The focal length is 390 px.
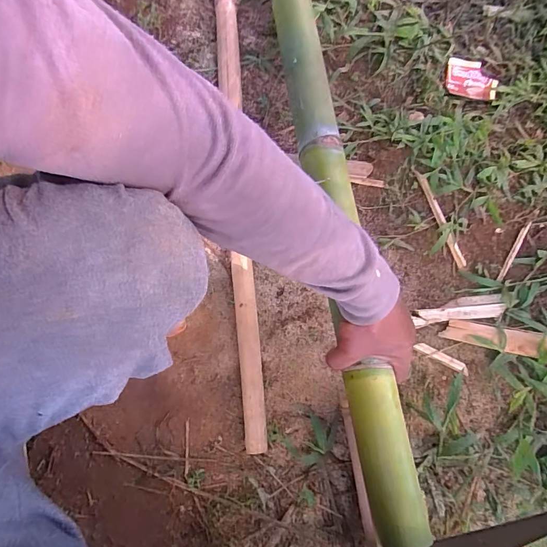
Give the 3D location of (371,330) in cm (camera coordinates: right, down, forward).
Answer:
(9.8, 5.8, 39.5)

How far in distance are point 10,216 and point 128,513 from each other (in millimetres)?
480

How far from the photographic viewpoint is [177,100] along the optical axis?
0.728ft

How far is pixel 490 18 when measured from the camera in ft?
2.49

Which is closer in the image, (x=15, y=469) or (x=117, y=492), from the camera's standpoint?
(x=15, y=469)

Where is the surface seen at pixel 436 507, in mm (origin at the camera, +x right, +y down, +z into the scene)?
(223, 321, 536)

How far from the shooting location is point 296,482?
0.54m

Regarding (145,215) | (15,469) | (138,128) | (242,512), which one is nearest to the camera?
(138,128)

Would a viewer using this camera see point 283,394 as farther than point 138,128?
Yes

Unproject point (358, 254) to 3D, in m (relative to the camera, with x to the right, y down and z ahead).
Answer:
(0.075, -0.017, 0.352)

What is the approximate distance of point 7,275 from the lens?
0.675 ft

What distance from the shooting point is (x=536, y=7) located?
76.3 cm

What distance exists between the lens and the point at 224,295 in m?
0.60

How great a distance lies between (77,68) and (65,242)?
8.3 cm

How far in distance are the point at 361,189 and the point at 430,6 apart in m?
0.41

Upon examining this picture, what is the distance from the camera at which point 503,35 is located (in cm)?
74.3

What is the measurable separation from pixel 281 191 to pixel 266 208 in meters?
0.02

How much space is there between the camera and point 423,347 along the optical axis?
0.60m

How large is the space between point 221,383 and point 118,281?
402 millimetres

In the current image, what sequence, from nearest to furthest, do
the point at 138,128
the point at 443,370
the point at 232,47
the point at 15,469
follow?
the point at 138,128 → the point at 15,469 → the point at 443,370 → the point at 232,47

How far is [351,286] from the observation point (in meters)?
0.35

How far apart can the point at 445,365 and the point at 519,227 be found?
26.0 centimetres

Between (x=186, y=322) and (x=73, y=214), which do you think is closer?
(x=73, y=214)
